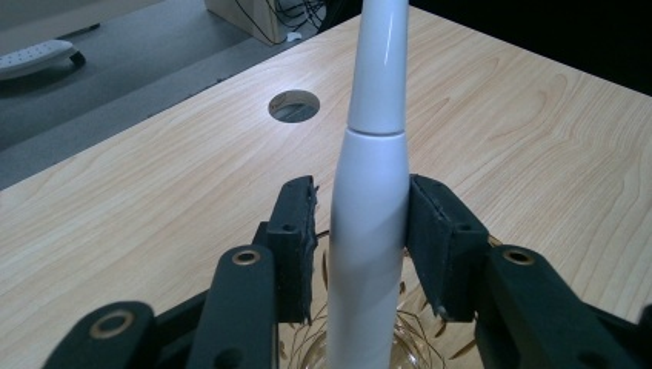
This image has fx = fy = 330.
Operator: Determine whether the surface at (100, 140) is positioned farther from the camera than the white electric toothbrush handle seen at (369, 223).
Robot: Yes
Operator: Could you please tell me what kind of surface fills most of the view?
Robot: A light wood-grain tabletop
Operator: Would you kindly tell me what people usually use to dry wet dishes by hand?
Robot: A dish towel
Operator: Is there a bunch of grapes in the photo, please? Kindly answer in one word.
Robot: No
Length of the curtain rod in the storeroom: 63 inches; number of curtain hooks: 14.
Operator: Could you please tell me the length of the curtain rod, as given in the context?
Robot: 63 inches
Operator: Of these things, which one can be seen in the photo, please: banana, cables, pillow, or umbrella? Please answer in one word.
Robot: Cables
